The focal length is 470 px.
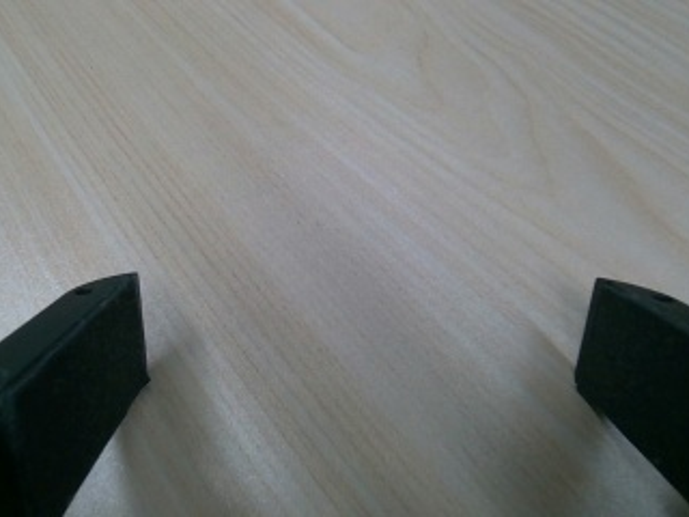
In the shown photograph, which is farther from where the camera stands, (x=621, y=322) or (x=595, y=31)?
(x=595, y=31)

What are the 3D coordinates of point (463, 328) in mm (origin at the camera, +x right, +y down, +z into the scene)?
(26, 15, 105)

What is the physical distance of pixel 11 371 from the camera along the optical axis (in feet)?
0.172

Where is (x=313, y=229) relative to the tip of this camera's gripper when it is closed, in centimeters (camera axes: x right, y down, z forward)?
(-0.9, -1.4, 0.1)

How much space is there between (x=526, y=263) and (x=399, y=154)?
0.043m

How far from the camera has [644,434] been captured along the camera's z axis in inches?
2.93

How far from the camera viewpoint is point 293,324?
0.337 feet

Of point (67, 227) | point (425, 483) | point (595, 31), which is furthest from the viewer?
point (595, 31)

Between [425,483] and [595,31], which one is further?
[595,31]

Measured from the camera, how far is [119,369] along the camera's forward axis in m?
0.073

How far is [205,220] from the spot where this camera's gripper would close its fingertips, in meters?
0.039

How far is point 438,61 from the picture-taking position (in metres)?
0.144

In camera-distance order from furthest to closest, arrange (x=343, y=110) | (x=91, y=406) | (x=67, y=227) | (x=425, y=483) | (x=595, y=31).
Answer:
(x=595, y=31)
(x=343, y=110)
(x=67, y=227)
(x=425, y=483)
(x=91, y=406)

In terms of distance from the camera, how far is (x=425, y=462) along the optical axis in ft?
0.300

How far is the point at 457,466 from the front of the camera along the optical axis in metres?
0.091

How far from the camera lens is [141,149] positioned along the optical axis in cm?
12.2

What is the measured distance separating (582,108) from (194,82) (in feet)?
0.367

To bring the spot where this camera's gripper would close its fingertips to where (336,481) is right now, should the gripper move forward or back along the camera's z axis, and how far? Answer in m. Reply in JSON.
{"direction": "back", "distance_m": 0.024}

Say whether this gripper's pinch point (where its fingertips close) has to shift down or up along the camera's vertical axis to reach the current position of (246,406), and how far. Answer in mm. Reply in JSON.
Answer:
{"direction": "down", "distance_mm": 23}

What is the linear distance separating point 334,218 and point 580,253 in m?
0.059

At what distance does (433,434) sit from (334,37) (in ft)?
0.389

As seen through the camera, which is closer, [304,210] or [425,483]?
[425,483]

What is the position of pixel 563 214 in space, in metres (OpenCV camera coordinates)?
(0.054, -0.011, 0.120)

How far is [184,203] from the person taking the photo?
0.378 ft

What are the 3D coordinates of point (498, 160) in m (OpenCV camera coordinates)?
(0.041, -0.026, 0.127)

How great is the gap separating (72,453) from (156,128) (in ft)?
0.300

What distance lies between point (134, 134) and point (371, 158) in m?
0.065
